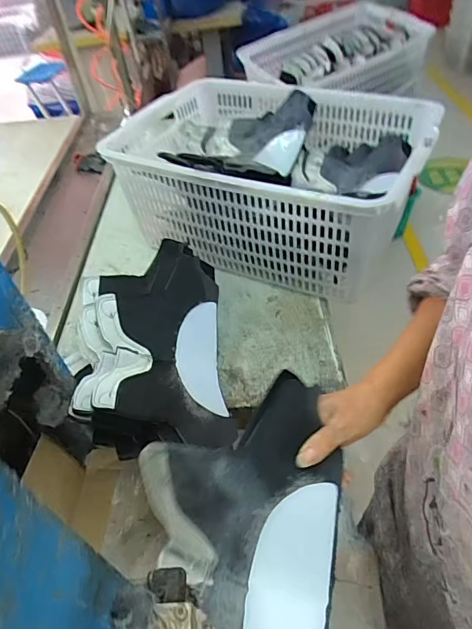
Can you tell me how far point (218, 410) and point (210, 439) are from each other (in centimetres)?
5.4

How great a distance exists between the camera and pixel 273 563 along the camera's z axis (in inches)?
16.16

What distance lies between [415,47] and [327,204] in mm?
1218

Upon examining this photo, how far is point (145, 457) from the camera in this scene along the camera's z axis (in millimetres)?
458

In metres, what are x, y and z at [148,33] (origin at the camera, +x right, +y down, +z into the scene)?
(-0.459, -1.473, 2.318)

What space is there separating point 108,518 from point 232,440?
23.1 cm

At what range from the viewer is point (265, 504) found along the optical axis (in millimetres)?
416

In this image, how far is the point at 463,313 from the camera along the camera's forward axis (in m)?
0.300

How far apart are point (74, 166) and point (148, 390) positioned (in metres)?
0.927

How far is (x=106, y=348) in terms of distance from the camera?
27.47 inches

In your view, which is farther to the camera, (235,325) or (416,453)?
(235,325)

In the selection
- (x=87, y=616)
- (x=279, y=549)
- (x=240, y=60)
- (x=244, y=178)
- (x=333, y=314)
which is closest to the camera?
(x=87, y=616)

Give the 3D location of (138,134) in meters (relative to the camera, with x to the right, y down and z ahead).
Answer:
(-0.202, -0.376, 0.922)

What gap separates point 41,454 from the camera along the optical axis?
2.083 ft

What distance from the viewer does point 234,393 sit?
71.4 centimetres

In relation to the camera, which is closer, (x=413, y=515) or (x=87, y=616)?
(x=87, y=616)

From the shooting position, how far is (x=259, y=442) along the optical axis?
16.49 inches

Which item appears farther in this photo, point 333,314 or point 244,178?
point 333,314

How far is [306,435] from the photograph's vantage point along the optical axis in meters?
0.420

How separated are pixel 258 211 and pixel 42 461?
506 millimetres

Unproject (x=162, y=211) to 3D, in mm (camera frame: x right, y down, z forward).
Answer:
(-148, -207, 893)

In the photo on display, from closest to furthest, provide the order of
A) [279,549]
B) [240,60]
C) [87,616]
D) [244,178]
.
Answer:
[87,616], [279,549], [244,178], [240,60]

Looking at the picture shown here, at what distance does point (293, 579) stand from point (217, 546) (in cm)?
7.8
